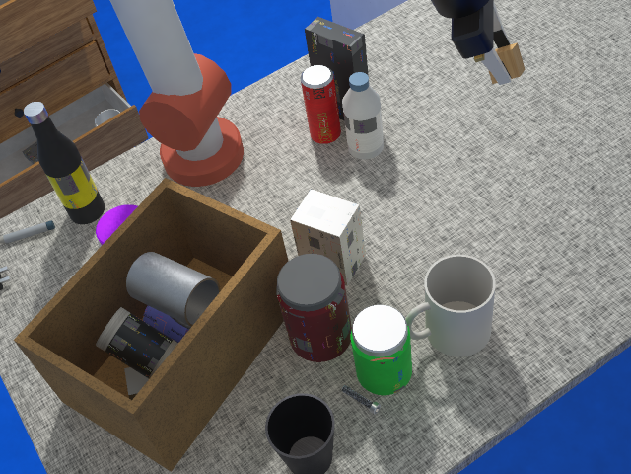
Query: Tell me the distance from the viewpoint to the bolt at 362,399.
Result: 1099mm
Query: Need to know the nearer one: the bottle at 135,343 or the marker at 28,232.
Result: the bottle
Query: What's the straight distance from the marker at 28,232 over to the bolt at 362,399?
Result: 625mm
